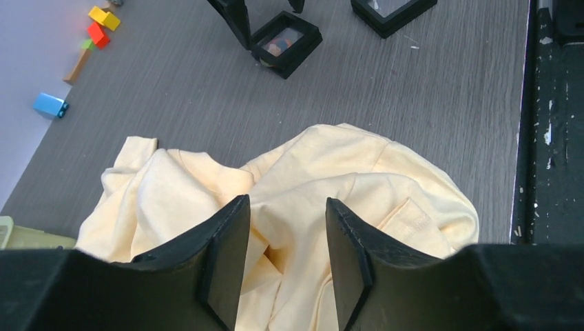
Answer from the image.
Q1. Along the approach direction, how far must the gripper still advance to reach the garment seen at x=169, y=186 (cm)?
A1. 6.0 centimetres

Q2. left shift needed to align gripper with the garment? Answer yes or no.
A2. yes

